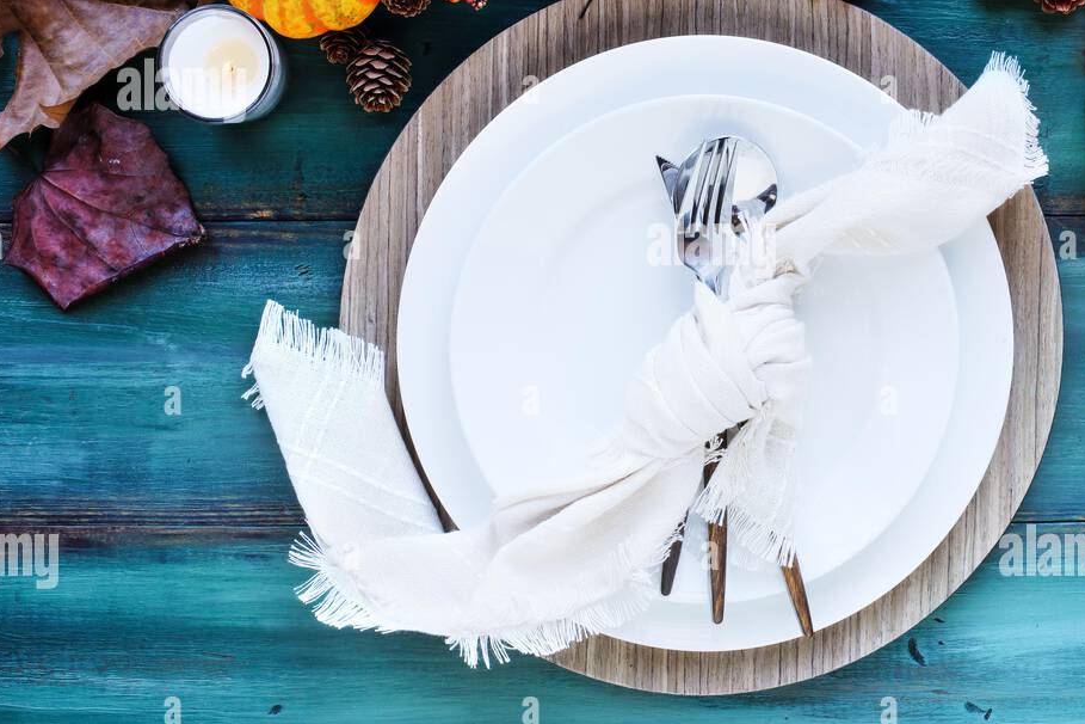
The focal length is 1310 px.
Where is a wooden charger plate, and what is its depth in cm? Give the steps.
Location: (813, 36)
Opposite edges: (526, 24), (961, 583)
Apparent span = sqrt((961 - 526)**2 + (583 - 24)**2) = 708 px
Real span ~ 33.1 cm
Depth = focal length * real span / apparent span = 1310 * 33.1 / 708 = 61.2 cm
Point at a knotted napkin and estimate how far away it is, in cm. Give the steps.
Location: (654, 439)
Opposite edges: (307, 600), (1046, 165)
Apparent span = sqrt((1046 - 307)**2 + (600 - 165)**2) = 858 px
Real span ~ 38.2 cm
Depth = focal length * real span / apparent span = 1310 * 38.2 / 858 = 58.3 cm
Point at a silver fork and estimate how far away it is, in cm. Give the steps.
Location: (713, 258)
Opposite edges: (713, 142), (717, 621)
Apparent span = sqrt((717 - 713)**2 + (621 - 142)**2) = 479 px
Real span ~ 21.4 cm
Depth = focal length * real span / apparent span = 1310 * 21.4 / 479 = 58.5 cm
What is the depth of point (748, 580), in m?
0.593
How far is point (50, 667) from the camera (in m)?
0.656
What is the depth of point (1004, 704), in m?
0.653
